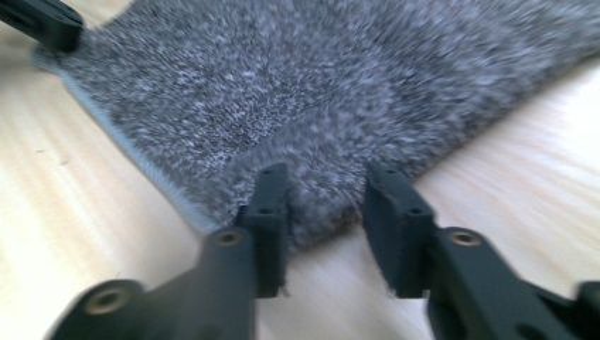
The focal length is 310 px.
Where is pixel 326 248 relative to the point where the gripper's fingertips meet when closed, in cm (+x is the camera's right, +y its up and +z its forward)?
(0.1, -2.3, 0.1)

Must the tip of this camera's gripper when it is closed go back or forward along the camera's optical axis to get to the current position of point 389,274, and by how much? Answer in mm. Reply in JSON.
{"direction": "back", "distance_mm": 35}

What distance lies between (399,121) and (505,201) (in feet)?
0.18

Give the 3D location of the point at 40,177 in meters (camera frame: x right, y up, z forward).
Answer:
(-0.136, -0.004, 0.161)

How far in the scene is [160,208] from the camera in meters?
0.14

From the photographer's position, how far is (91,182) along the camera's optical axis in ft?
0.51

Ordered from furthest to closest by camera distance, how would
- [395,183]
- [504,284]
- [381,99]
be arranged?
1. [381,99]
2. [395,183]
3. [504,284]

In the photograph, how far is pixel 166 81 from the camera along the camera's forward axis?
0.18 metres

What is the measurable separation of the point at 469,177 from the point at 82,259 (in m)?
0.17

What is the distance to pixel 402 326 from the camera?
107 millimetres

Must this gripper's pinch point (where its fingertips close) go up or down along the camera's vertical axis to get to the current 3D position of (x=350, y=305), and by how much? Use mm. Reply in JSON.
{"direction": "down", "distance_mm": 43}

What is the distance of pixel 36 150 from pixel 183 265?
11.9 cm

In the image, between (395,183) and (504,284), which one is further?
(395,183)

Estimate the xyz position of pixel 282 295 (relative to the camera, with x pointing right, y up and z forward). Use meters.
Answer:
(-0.007, -0.048, 0.117)

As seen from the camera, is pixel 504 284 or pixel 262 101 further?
pixel 262 101

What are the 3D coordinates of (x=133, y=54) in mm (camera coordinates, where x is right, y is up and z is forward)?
(-105, 73, 194)

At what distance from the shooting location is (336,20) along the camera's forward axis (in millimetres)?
181

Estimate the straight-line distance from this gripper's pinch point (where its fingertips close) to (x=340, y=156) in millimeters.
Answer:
20

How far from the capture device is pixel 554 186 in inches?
4.91

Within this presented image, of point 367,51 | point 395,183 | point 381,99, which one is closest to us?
point 395,183

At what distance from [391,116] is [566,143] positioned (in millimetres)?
77

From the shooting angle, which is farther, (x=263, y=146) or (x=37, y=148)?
(x=37, y=148)

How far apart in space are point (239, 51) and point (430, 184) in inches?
5.05

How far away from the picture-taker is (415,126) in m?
0.13

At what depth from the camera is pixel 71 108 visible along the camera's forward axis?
18.4 cm

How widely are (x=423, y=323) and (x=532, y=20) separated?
0.555ft

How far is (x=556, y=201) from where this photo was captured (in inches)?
4.79
